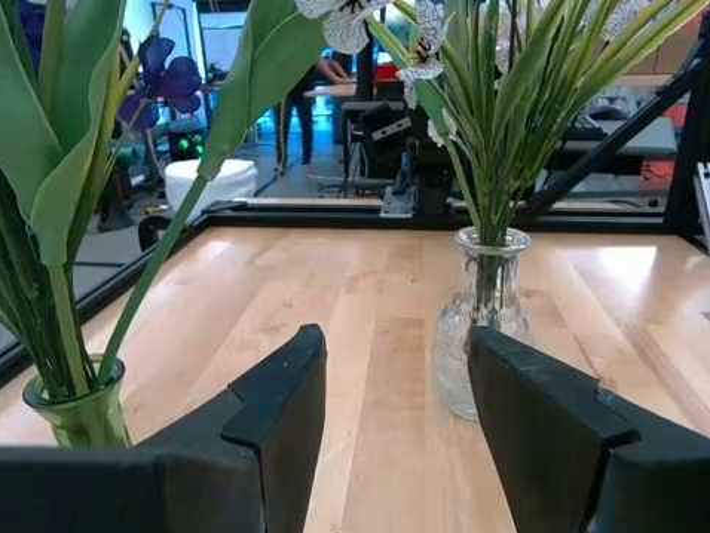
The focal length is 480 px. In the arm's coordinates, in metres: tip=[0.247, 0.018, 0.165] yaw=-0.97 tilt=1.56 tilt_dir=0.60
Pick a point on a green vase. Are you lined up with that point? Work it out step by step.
Green vase: at (88, 422)
Where the gripper would land if lowered vertically: below the image
Error right in the image ≈ -0.133 m
Error up in the image ≈ 0.079 m
Image right, in the arm's axes = (cos(yaw), sin(yaw)) = (cos(-0.97), sin(-0.97)) = (0.565, -0.825)
Image up, in the arm's axes = (-sin(yaw), cos(yaw)) = (0.825, 0.565)
Move = error right × image right + error up × image up = -0.133 × (0.565, -0.825) + 0.079 × (0.825, 0.565) = (-0.010, 0.154) m
Target = tip + move = (0.247, 0.018) + (-0.010, 0.154) = (0.237, 0.172) m
Length of the move = √((-0.010)² + 0.154²) = 0.154 m
Lined up (within 0.02 m)? 0.154 ≥ 0.02, so no
